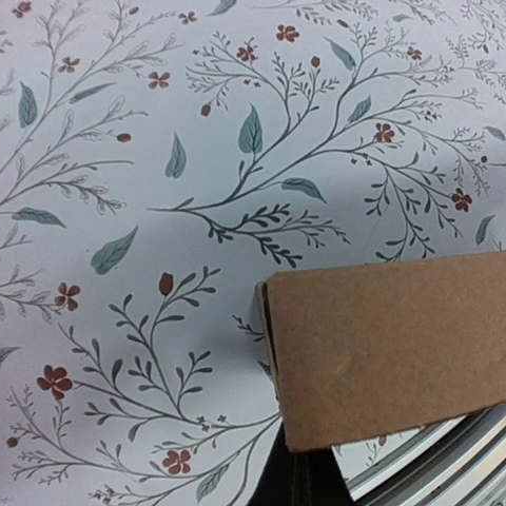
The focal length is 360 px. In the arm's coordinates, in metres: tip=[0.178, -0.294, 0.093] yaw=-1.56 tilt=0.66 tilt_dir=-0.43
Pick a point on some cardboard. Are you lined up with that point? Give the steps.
Cardboard: pixel (384, 348)
Spot straight below the gripper: (246, 373)
Gap right in the picture ≈ 0.015 m
Gap up in the picture ≈ 0.026 m
Picture right, in the arm's axes = (cos(yaw), sin(yaw)) = (cos(-1.56), sin(-1.56)) = (0.011, -1.000)
Picture up, in the arm's axes = (-sin(yaw), cos(yaw)) = (1.000, 0.011)
Move = gap right × picture right + gap up × picture up = 0.015 × (0.011, -1.000) + 0.026 × (1.000, 0.011) = (0.026, -0.015) m
New position = tip + move = (0.178, -0.294) + (0.026, -0.015) = (0.204, -0.309) m
Length of the move = √(0.026² + (-0.015)²) = 0.030 m
Lined up (within 0.02 m)? 0.030 ≥ 0.02, so no
